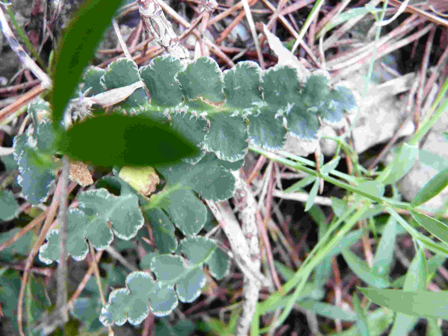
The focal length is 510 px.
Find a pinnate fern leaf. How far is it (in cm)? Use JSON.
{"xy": [166, 282], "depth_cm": 13.0}
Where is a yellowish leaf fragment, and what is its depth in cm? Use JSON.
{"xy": [140, 178], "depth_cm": 12.5}
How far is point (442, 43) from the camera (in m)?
0.157
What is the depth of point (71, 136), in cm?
7.7
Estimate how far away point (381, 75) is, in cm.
16.1
